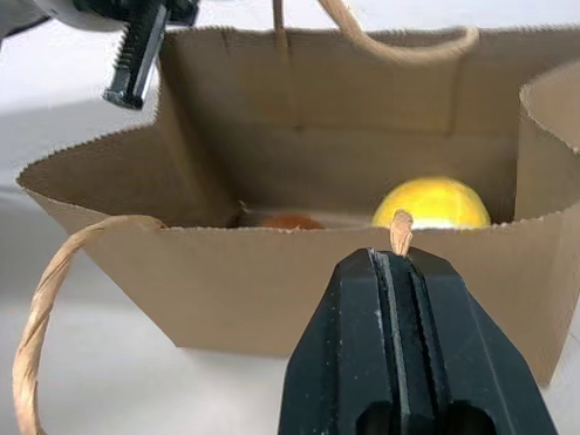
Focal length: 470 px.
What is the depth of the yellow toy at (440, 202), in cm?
24.0
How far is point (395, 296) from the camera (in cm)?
7.2
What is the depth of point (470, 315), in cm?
6.7
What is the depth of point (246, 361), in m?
0.242
